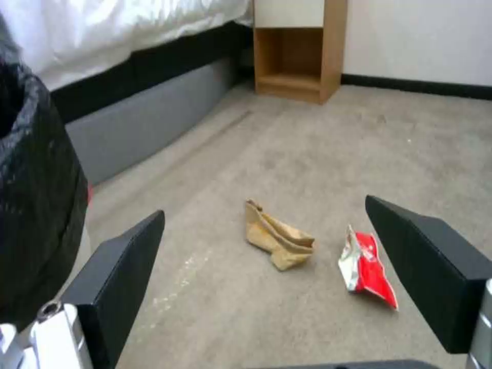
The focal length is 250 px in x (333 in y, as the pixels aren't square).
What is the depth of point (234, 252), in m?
0.60
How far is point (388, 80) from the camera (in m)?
1.33
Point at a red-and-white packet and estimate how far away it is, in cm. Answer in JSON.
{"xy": [359, 263], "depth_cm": 47.4}
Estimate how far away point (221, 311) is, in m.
0.49
